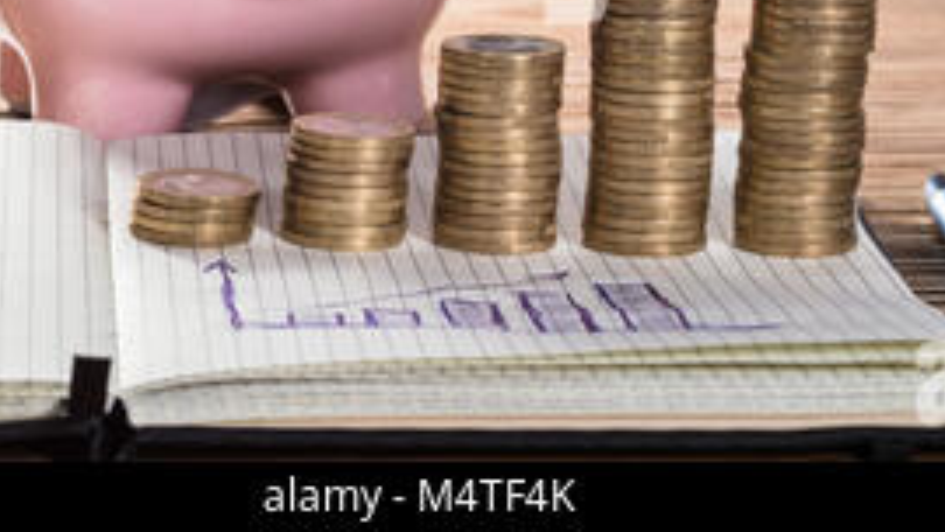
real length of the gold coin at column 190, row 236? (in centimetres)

2.2 cm

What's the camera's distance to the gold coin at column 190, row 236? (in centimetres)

68.3 cm

